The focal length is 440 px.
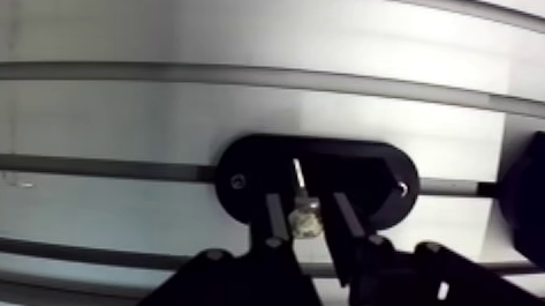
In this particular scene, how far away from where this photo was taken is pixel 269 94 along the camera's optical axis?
0.214 m

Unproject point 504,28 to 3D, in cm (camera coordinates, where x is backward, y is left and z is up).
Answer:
(-21.8, -13.1, 7.0)

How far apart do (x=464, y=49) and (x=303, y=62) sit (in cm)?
9.0

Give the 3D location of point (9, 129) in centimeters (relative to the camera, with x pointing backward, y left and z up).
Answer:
(-20.5, 13.9, 1.4)

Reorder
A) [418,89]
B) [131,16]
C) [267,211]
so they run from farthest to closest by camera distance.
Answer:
[418,89]
[131,16]
[267,211]

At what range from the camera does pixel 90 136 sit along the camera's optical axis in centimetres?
21.0

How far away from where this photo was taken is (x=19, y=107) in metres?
0.203

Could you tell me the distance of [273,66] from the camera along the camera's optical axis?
21.2cm

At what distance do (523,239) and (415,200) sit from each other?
0.083 meters

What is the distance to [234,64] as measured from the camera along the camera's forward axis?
0.210 m

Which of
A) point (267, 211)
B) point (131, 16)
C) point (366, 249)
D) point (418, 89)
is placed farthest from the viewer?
point (418, 89)

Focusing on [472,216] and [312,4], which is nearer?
[312,4]

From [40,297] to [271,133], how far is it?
15.9 cm

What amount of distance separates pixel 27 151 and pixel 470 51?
0.797 ft

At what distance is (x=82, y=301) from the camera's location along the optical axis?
221 millimetres

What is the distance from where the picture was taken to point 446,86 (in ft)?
0.730

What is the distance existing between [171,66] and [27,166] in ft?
0.319

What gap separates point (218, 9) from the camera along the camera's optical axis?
205mm

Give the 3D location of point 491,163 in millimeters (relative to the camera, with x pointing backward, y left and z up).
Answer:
(-232, -126, -5)

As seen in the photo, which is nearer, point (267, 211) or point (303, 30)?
point (267, 211)

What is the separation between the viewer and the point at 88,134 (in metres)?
0.210

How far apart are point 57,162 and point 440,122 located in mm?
206
